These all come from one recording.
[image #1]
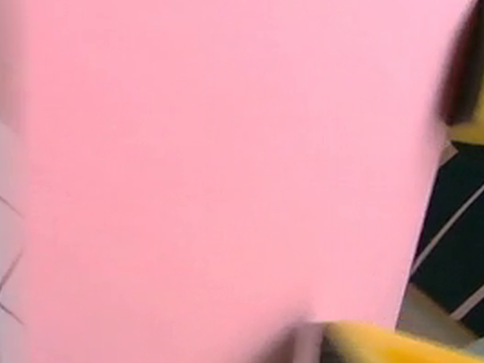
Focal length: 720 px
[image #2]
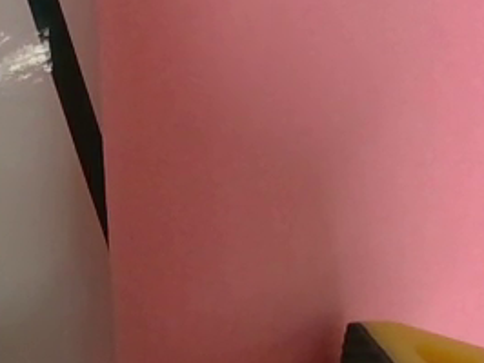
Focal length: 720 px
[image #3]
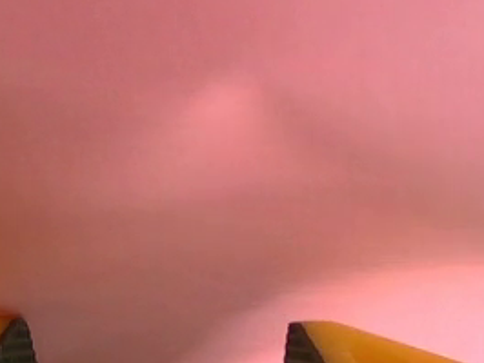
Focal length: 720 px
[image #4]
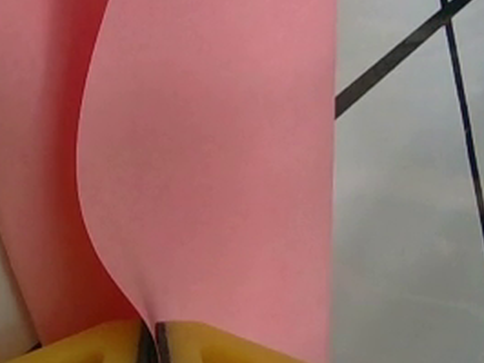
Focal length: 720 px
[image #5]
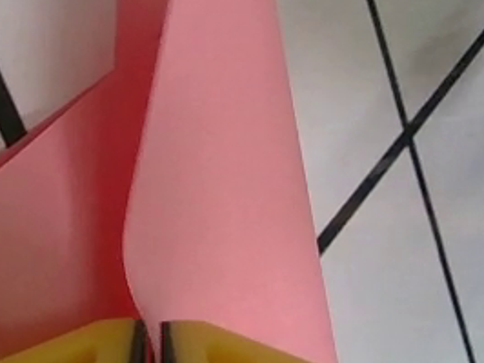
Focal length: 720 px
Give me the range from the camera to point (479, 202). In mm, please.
216 mm
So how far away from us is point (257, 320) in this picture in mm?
127 mm
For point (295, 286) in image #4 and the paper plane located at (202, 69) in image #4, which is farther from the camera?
Point (295, 286) in image #4
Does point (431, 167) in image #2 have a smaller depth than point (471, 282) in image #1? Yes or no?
Yes
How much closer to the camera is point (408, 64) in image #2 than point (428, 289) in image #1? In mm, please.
703 mm
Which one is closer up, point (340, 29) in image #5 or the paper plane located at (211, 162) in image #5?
The paper plane located at (211, 162) in image #5
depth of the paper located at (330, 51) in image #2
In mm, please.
105 mm
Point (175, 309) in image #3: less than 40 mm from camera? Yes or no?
No
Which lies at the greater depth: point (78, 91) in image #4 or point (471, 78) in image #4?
Point (471, 78) in image #4
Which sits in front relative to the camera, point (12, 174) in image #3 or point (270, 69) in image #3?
Point (12, 174) in image #3
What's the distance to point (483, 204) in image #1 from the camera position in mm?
761 mm
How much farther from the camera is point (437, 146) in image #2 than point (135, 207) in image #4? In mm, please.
22 mm
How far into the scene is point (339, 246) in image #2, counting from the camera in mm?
112 mm
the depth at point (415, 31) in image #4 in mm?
163 mm
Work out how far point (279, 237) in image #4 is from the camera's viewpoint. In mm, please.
120 mm
